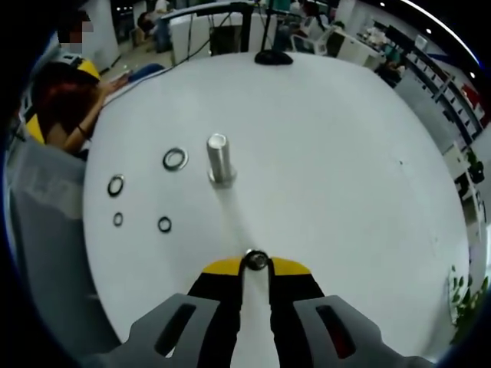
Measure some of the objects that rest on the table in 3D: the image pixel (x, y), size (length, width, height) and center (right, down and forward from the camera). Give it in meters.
1. silver metal bolt: [222, 173], [0.023, 0.022, 0.068], [-0.024, -0.016, 0.160] m

